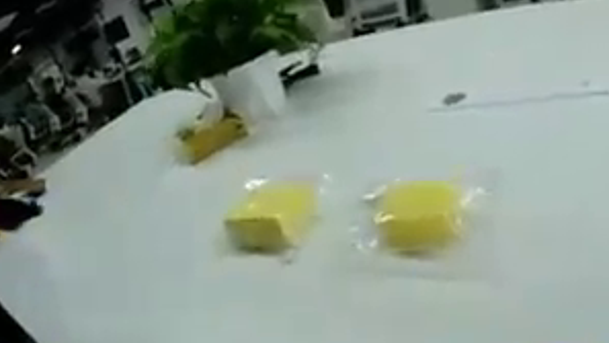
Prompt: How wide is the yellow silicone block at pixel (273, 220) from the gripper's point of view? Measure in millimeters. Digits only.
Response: 102

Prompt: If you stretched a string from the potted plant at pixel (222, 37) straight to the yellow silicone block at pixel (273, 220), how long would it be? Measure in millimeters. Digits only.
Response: 422

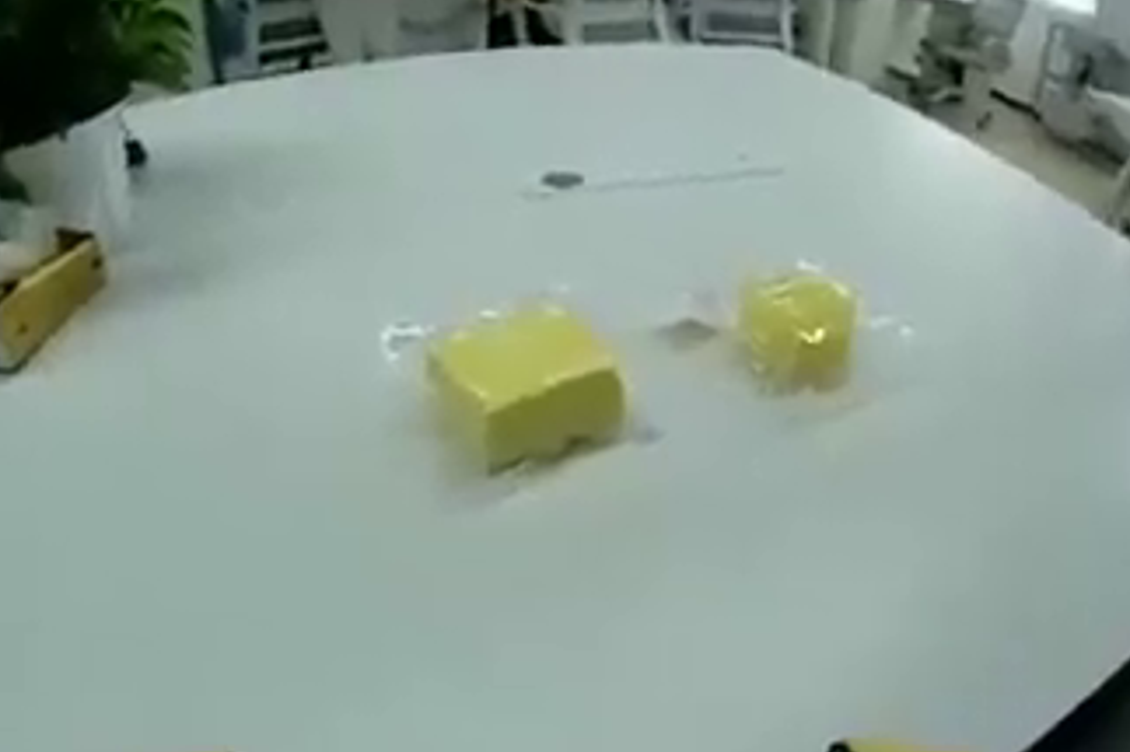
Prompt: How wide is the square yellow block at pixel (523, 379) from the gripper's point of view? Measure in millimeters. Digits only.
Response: 94

